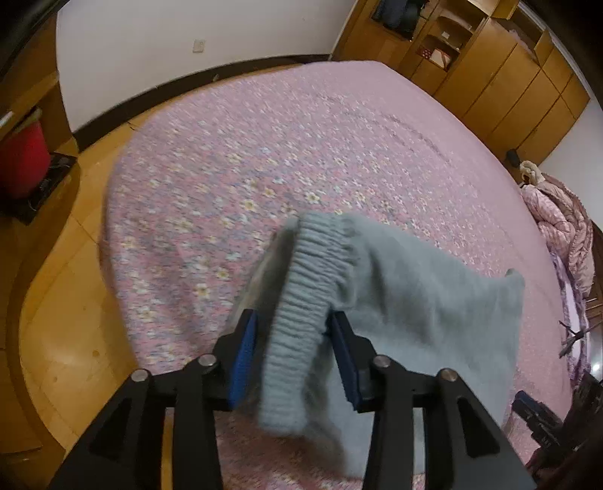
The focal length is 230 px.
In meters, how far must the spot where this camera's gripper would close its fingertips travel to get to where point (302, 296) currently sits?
0.022

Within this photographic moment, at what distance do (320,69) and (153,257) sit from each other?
1.787ft

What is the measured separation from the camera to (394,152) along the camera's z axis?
0.950ft

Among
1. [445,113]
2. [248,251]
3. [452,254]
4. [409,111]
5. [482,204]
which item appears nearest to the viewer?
[248,251]

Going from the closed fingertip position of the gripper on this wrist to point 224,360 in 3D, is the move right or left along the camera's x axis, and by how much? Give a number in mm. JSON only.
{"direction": "left", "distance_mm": 24}

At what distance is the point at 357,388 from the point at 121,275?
0.591ft

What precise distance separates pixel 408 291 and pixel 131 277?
204 mm

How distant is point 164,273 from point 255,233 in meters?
0.075

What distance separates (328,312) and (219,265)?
0.083 m

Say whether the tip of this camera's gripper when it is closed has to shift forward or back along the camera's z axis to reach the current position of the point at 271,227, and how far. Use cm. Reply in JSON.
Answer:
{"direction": "forward", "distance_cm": 4.2}

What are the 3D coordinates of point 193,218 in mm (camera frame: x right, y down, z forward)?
(-75, -31, 165)

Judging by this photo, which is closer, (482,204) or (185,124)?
(185,124)

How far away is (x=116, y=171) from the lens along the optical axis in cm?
17.9

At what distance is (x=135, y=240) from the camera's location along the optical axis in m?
0.156

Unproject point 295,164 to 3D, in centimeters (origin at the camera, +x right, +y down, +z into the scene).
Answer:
(0.4, -8.9, 20.8)

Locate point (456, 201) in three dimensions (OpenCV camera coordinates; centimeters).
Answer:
(26.7, -9.3, 29.8)

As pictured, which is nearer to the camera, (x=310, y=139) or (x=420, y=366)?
(x=420, y=366)

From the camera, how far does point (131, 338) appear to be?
13.7 cm

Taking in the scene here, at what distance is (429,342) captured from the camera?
0.476ft

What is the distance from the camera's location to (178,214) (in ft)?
0.539

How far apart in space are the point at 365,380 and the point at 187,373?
0.061 m

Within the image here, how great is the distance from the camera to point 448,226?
0.250m

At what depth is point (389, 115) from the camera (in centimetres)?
37.6

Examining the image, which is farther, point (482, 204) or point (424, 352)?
point (482, 204)

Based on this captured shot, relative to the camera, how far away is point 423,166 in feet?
1.006

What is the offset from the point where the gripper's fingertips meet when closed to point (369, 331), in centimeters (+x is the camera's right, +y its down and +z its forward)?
(5.0, 1.2, 0.8)

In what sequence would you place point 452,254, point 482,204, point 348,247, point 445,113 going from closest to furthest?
point 348,247
point 452,254
point 482,204
point 445,113
